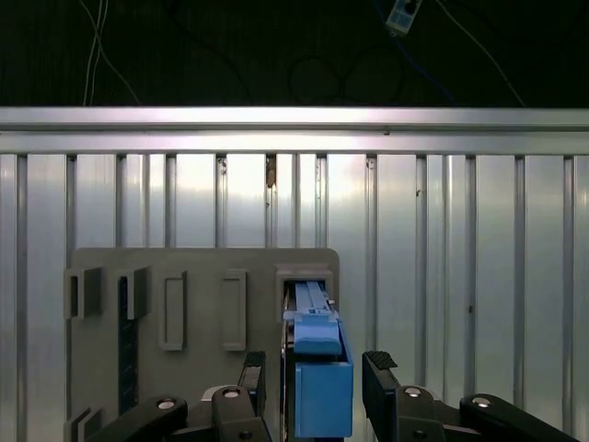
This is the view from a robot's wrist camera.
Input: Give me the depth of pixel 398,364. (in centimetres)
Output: 29.2
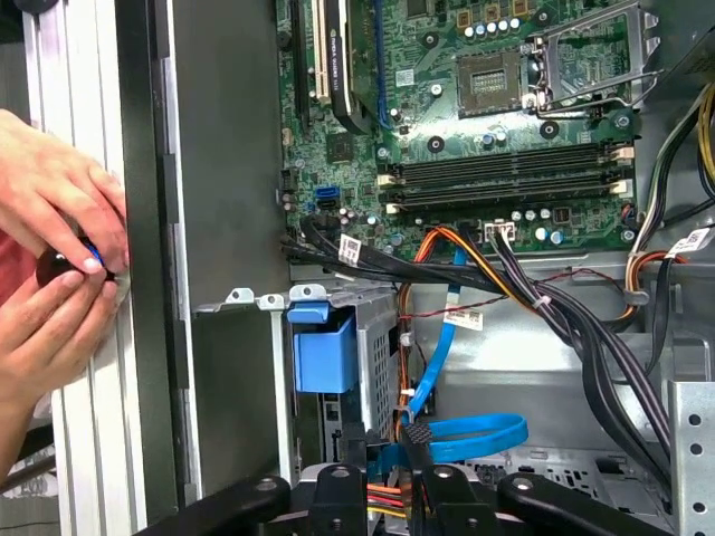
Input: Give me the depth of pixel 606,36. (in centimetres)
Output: 28.0
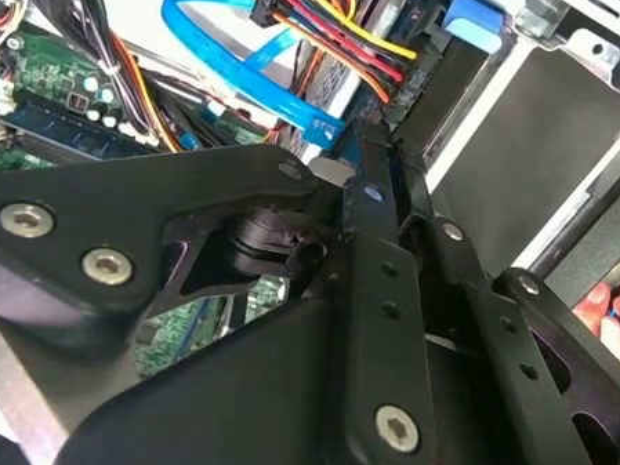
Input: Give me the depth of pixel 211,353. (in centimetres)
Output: 7.2
